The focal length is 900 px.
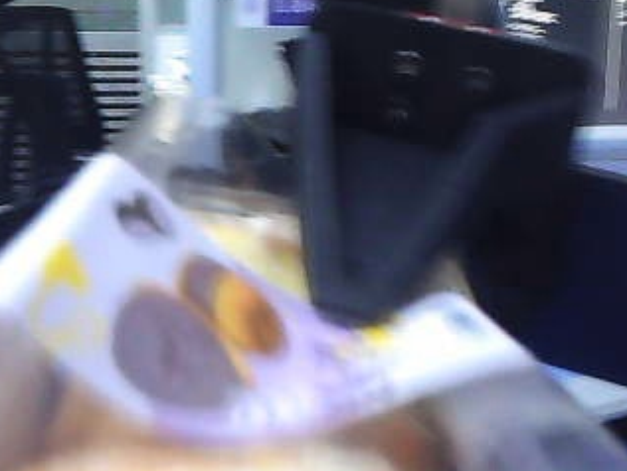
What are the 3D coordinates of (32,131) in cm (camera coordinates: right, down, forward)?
(-49.4, -18.3, 157.2)

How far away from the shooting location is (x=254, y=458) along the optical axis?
10.0cm

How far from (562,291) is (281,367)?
0.123 m

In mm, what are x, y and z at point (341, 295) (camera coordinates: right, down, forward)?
(4, 8, 123)

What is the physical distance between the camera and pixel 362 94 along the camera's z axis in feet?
0.630

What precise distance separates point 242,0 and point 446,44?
1.373 metres

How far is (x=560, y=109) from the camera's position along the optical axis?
181 mm

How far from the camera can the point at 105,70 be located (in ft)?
9.194

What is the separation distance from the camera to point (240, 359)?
112mm

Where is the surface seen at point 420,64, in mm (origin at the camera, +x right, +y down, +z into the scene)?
(23, -37, 190)

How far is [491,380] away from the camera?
0.114 metres

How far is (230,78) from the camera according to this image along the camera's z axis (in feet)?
5.029

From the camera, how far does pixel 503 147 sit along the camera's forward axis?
166mm

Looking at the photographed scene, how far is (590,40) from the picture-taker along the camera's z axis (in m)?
1.214

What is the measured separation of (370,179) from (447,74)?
0.038 meters

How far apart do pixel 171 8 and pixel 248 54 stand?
3.400ft

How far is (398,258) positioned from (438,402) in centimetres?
3.0

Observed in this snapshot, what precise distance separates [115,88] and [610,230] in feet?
9.008
